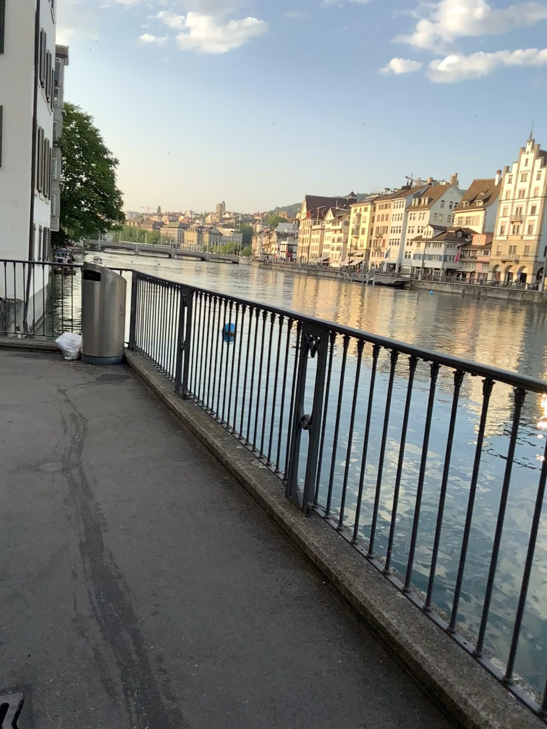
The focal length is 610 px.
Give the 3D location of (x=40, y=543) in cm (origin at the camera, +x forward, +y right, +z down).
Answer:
(286, -111, 86)

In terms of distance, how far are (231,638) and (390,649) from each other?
0.60 metres

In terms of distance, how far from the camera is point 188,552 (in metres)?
2.90

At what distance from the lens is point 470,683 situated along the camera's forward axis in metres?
1.94

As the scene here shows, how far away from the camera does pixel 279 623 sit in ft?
7.86

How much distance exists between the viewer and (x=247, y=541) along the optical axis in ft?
10.0

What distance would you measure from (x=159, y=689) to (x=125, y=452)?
2320mm

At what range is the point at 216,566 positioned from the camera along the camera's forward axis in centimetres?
279

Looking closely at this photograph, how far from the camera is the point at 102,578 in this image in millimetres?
2619

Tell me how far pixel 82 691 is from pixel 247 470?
1.79m

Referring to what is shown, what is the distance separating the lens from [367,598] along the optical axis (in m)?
2.38

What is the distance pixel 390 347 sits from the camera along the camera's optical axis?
2.40 meters

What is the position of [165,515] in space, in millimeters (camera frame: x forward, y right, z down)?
(3275, -591, 827)

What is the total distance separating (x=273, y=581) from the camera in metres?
2.70

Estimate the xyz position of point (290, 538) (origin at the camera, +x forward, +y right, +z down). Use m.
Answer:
(3.03, 0.08, 0.88)
